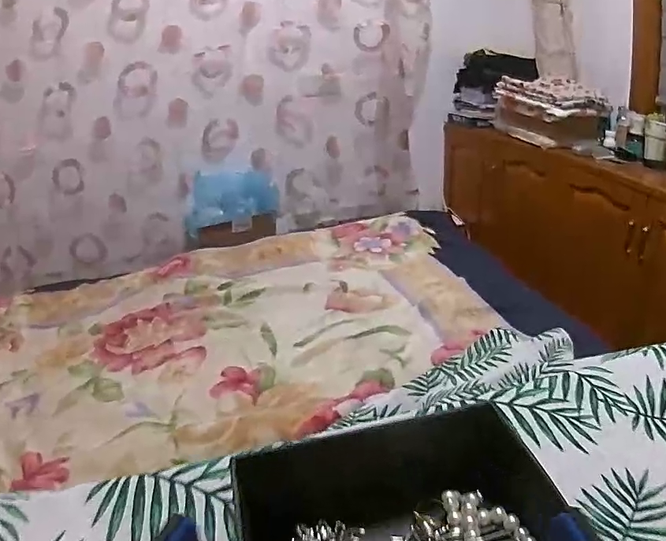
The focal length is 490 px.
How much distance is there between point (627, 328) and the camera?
1.304 meters

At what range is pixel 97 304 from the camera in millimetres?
1160

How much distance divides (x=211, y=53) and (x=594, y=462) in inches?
76.29

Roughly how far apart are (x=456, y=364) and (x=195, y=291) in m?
0.703

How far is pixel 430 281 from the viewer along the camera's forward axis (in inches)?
44.53

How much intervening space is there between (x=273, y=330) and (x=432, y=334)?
317 mm

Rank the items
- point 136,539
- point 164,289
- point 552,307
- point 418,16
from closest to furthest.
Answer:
point 136,539 < point 552,307 < point 164,289 < point 418,16

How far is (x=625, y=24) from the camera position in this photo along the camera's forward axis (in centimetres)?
148.9

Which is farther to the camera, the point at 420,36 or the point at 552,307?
the point at 420,36

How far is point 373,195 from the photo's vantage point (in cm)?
213.3

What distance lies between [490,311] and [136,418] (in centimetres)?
72.6

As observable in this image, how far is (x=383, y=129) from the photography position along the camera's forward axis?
205.1cm

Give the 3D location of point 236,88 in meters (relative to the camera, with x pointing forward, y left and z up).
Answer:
(1.860, 0.396, 0.755)

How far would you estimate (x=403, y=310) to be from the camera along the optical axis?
1.002m

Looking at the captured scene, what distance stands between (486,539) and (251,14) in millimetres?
2001

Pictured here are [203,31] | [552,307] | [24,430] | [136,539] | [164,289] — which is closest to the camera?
[136,539]

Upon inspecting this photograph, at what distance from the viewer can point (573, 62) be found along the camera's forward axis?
1770 millimetres

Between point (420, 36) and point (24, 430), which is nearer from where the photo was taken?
point (24, 430)

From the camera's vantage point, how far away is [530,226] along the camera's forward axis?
1.721 meters

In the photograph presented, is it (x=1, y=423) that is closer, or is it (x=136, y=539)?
(x=136, y=539)

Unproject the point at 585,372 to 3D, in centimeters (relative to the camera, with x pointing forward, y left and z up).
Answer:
(32.1, -18.7, -6.9)

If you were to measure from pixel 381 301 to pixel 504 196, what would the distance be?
1.049m

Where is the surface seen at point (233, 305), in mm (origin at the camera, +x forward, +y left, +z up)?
(1083, 224, -73)
